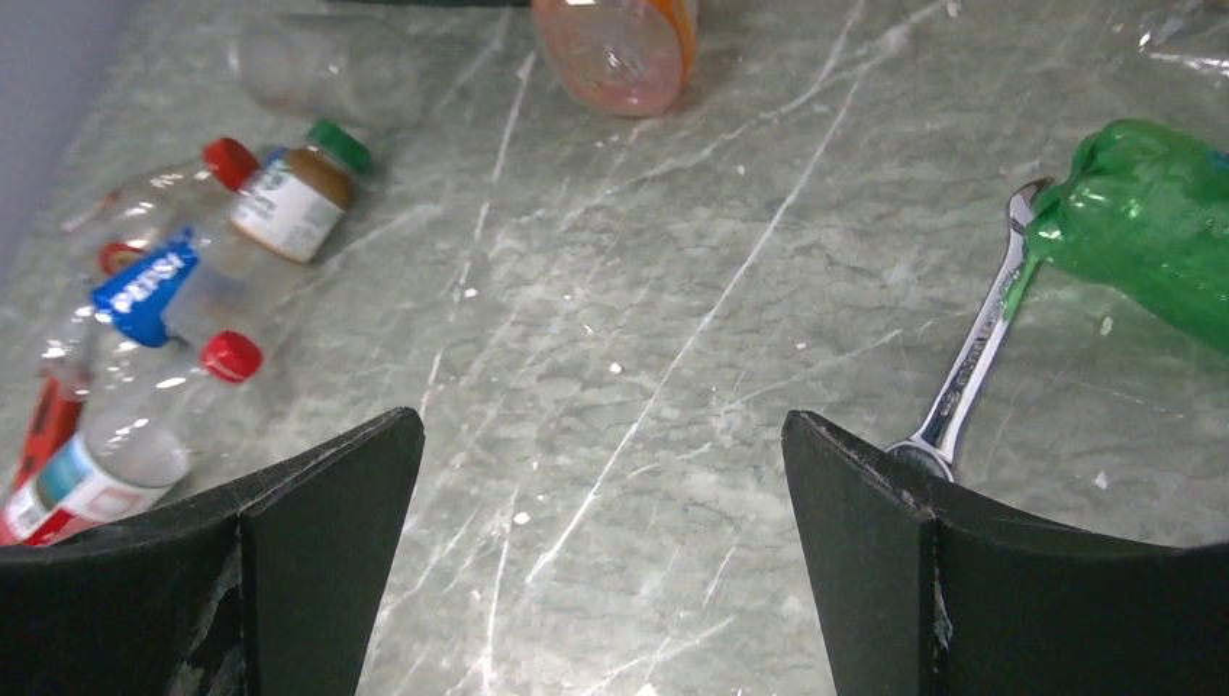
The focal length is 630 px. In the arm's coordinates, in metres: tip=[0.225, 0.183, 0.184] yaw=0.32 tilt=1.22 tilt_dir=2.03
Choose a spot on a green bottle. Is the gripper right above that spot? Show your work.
Green bottle: pixel (1128, 231)
Where the gripper would land: (746, 492)
Offset right in the image ≈ 0.154 m
Offset up in the image ≈ 0.082 m
Image right, in the arm's axes = (cos(yaw), sin(yaw)) = (cos(0.32), sin(0.32)) = (0.949, 0.315)
Image up, in the arm's axes = (-sin(yaw), cos(yaw)) = (-0.315, 0.949)
Move = offset right × image right + offset up × image up = 0.154 × (0.949, 0.315) + 0.082 × (-0.315, 0.949) = (0.120, 0.126) m
Goal = tip + move = (0.225, 0.183) + (0.120, 0.126) = (0.345, 0.309) m
Length of the move = √(0.120² + 0.126²) = 0.174 m
Lined up (within 0.02 m)? 0.174 ≥ 0.02, so no
